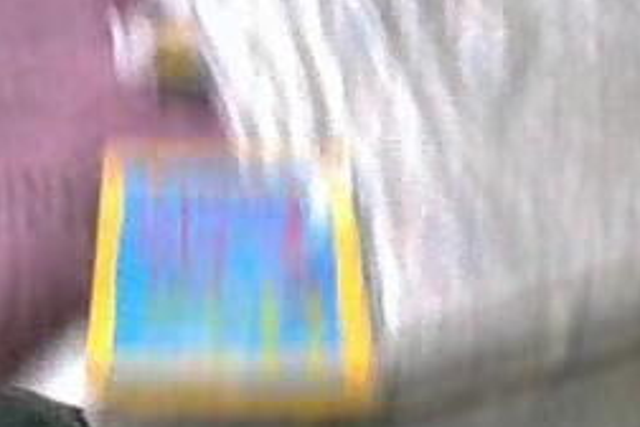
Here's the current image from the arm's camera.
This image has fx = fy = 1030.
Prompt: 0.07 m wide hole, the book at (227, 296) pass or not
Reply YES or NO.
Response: NO

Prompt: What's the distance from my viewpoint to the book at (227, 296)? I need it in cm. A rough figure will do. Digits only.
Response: 60

